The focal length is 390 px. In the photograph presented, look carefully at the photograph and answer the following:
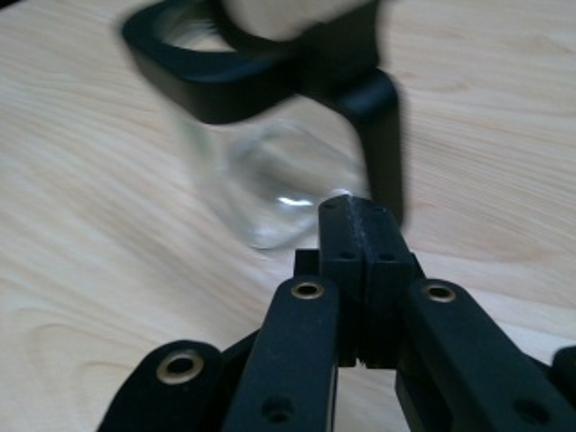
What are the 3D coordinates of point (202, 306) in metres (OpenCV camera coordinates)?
(-0.034, 0.036, 0.158)

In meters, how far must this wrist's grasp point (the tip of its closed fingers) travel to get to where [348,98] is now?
0.041

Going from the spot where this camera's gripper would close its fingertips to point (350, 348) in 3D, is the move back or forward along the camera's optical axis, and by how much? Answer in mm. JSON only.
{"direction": "back", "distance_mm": 31}

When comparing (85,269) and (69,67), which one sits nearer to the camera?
(85,269)

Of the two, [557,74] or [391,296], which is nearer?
[391,296]

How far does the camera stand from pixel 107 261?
18.1 cm

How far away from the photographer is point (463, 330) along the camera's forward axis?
0.060m

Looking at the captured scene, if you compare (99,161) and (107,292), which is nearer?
(107,292)

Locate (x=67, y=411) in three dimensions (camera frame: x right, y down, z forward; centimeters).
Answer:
(-7.6, 6.8, 14.1)

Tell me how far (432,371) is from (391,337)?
0.062 feet

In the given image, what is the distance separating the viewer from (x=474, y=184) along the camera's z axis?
0.572 ft

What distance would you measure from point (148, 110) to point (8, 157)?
8.5cm

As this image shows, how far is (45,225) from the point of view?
7.97 inches

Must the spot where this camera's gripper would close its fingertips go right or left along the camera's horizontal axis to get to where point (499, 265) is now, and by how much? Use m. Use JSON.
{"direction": "right", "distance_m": 0.065}

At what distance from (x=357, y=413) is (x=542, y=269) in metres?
0.089

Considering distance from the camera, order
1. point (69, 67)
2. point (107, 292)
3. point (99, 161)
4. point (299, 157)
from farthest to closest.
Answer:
point (69, 67), point (99, 161), point (299, 157), point (107, 292)

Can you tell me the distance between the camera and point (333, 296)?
0.072 meters

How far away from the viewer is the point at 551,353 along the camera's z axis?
123mm

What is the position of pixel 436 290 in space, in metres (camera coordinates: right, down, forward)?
(0.029, 0.014, 0.073)

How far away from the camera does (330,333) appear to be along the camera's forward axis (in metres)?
0.062

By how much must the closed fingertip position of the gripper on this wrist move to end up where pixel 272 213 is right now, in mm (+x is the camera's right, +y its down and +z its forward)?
(-24, -8, 72)

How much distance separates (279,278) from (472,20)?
0.242 meters

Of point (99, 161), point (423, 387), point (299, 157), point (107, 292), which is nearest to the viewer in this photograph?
point (423, 387)

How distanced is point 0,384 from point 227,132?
0.152 meters

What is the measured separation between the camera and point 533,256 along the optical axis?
0.147 metres

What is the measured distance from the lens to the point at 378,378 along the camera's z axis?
0.130m

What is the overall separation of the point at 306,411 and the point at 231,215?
14.5 centimetres
